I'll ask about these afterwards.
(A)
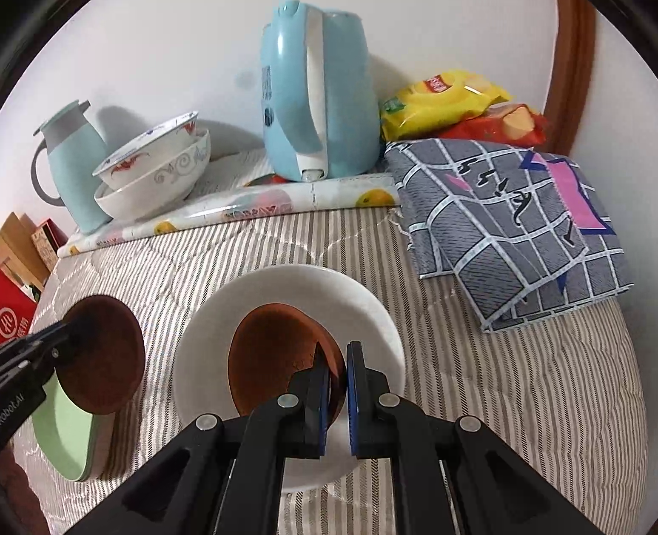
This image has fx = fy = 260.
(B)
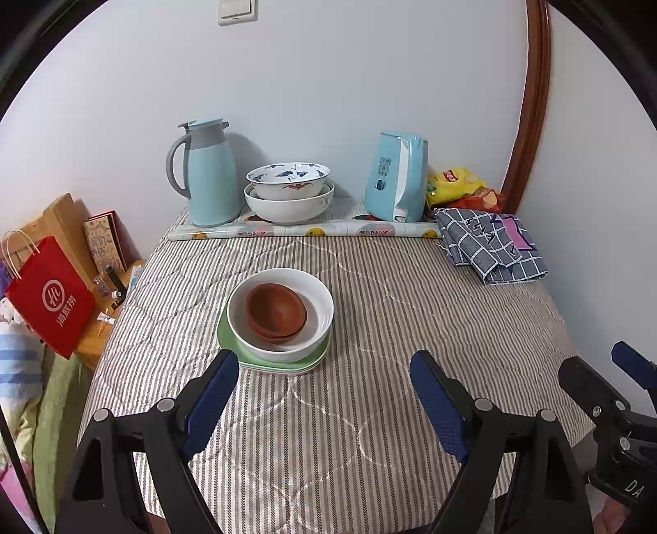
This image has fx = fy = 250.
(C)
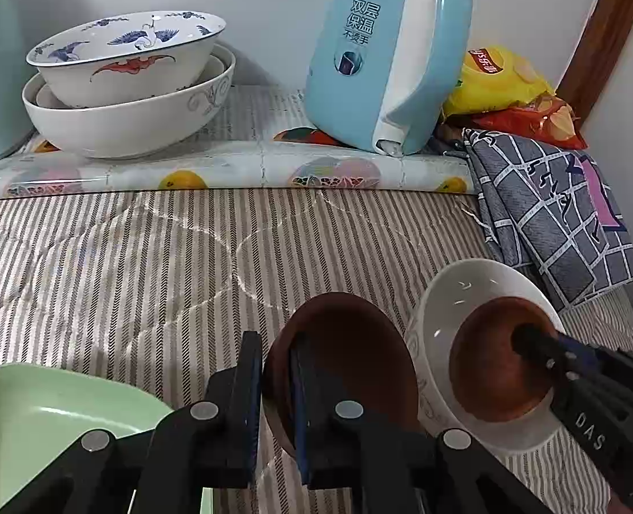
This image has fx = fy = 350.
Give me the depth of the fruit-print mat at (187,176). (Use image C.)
approximately 9.9 inches
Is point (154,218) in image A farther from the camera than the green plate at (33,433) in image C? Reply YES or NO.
YES
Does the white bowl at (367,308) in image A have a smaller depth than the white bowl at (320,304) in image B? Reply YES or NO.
YES
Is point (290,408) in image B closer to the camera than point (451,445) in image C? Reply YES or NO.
NO
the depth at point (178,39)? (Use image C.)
approximately 11.4 inches
